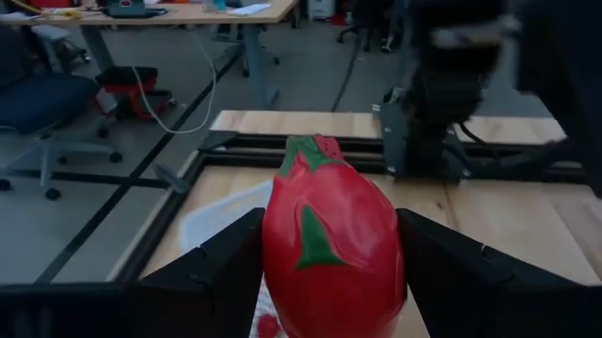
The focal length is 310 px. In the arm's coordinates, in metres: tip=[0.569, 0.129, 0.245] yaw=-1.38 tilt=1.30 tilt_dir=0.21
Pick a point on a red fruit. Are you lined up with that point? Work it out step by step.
Red fruit: at (331, 246)
Where the gripper would land if lowered vertically: (331, 224)
Offset right in the picture ≈ -0.002 m
Offset up in the picture ≈ -0.024 m
Picture right, in the arm's axes = (cos(yaw), sin(yaw)) = (cos(-1.38), sin(-1.38)) = (0.190, -0.982)
Picture up, in the arm's axes = (-sin(yaw), cos(yaw)) = (0.982, 0.190)
Move = offset right × picture right + offset up × picture up = -0.002 × (0.190, -0.982) + (-0.024) × (0.982, 0.190) = (-0.024, -0.003) m
Goal = tip + move = (0.569, 0.129) + (-0.024, -0.003) = (0.545, 0.126) m
Distance to move = √((-0.024)² + (-0.003)²) = 0.024 m
Lined up (within 0.02 m)? 0.024 ≥ 0.02, so no
